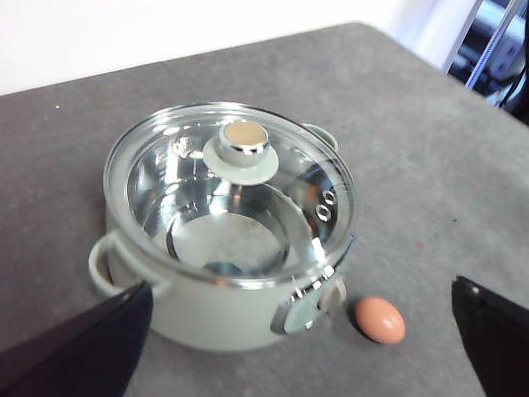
If the photo is trimmed a little at a time from the bottom, which of the lid or the egg at <379, 320> gets cut off first?
(A) the egg
(B) the lid
-> A
If the camera panned left, would the egg at <379, 320>'s distance from the centre of the view grow?
(A) no
(B) yes
-> B
Putting the lid into the spot the egg at <379, 320> currently occupies means moving it which way in the image, right or left?
(A) left
(B) right
-> B
With y pointing up, when moving the mouse from the lid to the egg at <379, 320>, is the vertical offset negative or positive?
(A) positive
(B) negative
-> B
